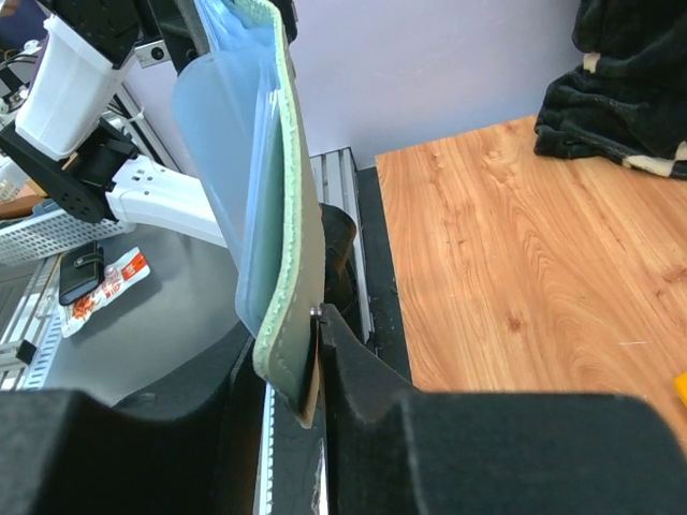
[INFO] nearer of the point at <532, 84> and the point at <319, 474>: The point at <319, 474>
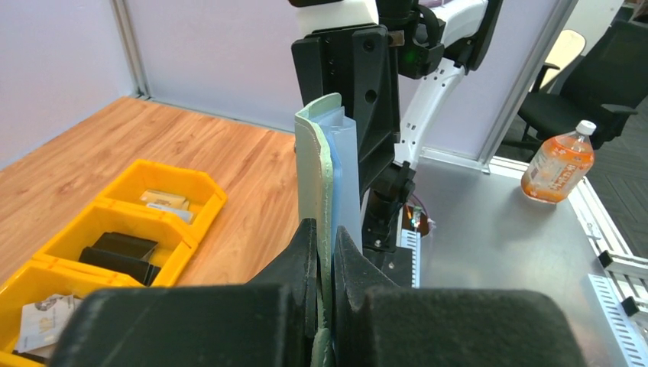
[INFO] nearer of the point at <240, 281> and the point at <618, 176>: The point at <240, 281>
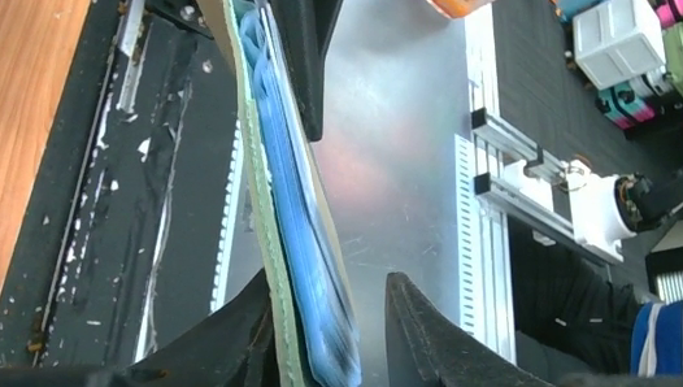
[INFO] nearer of the point at <417, 249> and the point at <247, 314>: The point at <247, 314>
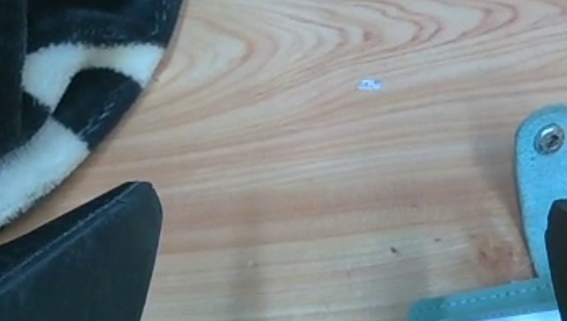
[INFO] nearer of the point at <319, 118> and the point at <392, 320>: The point at <392, 320>
